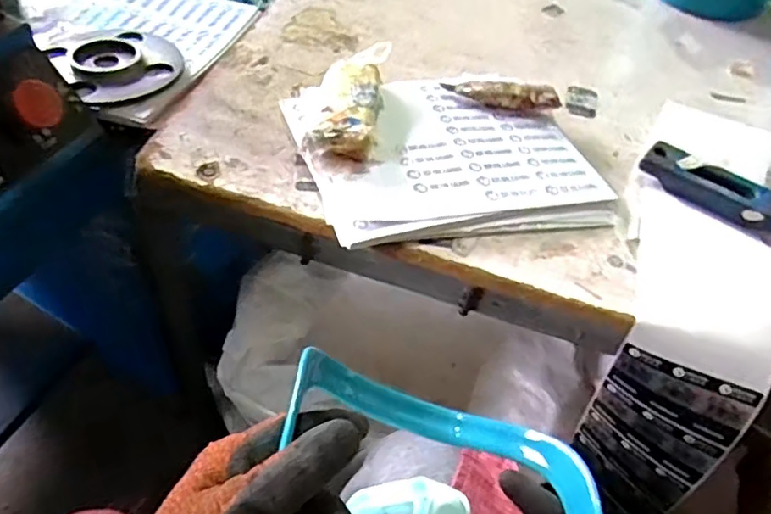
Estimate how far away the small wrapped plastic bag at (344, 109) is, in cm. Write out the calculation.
Opposite edges: (378, 42), (359, 163)
Real size ≈ 11.8 cm
Apparent size = √((378 - 359)² + (163 - 42)²) = 122 px
Focal length ≈ 600 px
Distance = focal length × real size / apparent size = 600 × 11.8 / 122 = 58.0 cm
